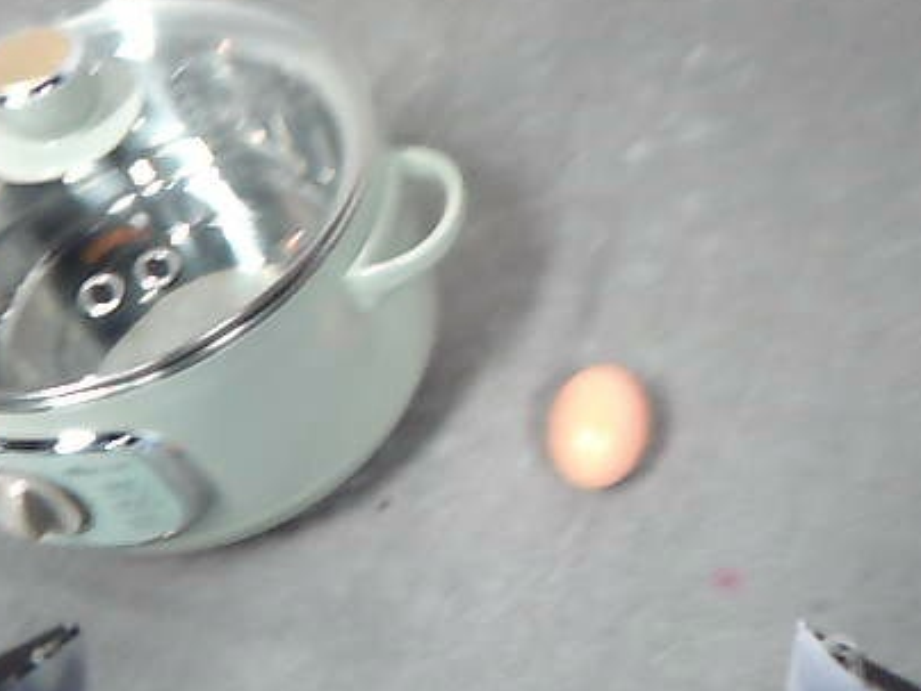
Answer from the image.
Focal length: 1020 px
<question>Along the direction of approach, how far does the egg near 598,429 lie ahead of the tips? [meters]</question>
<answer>0.298 m</answer>
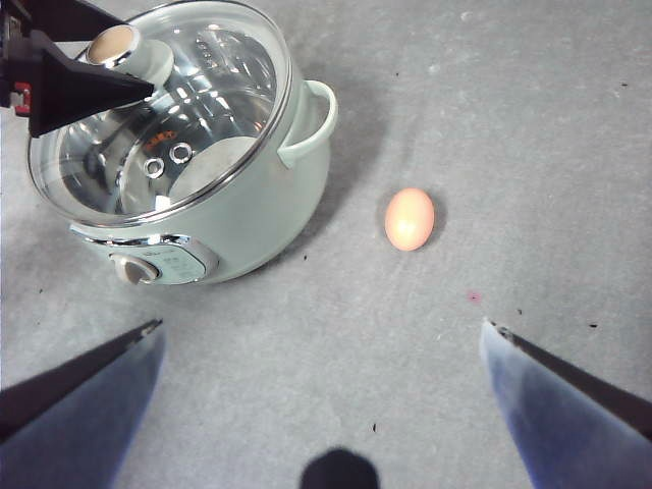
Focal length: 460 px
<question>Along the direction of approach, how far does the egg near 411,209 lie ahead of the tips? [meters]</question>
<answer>0.263 m</answer>
